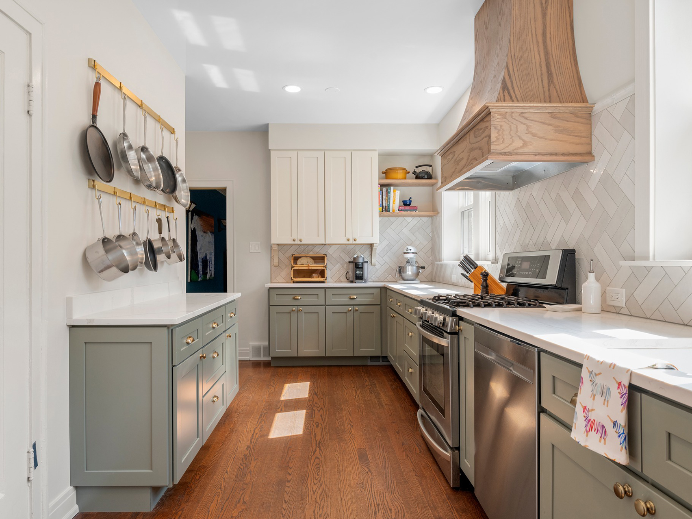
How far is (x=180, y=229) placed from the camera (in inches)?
124

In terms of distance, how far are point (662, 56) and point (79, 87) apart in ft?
8.26

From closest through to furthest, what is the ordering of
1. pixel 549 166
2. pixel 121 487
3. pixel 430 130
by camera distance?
pixel 121 487 < pixel 549 166 < pixel 430 130

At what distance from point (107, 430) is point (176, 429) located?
0.94ft

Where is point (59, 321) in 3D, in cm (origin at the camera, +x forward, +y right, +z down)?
(170, -123, 27)

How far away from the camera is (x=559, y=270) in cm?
222

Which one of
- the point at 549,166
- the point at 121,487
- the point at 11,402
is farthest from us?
the point at 549,166

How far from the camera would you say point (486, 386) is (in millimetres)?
1708

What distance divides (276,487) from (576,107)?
95.3 inches

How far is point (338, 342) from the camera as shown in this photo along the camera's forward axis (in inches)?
171

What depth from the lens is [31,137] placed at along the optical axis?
1544mm

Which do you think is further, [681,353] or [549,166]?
[549,166]

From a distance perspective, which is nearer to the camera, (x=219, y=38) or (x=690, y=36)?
(x=690, y=36)

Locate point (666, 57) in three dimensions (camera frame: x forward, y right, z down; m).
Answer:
(1.65, 1.27, -0.80)

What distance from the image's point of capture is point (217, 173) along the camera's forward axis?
472 centimetres

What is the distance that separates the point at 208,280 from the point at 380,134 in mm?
3212

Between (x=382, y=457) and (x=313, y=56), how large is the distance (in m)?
2.81

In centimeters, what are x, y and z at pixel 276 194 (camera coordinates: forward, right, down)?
(447, -77, -72)

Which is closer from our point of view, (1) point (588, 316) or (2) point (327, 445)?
(1) point (588, 316)

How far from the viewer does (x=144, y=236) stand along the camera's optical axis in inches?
99.7

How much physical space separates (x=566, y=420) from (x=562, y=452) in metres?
0.11

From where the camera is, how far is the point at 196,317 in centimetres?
214

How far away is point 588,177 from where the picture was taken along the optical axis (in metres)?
2.11
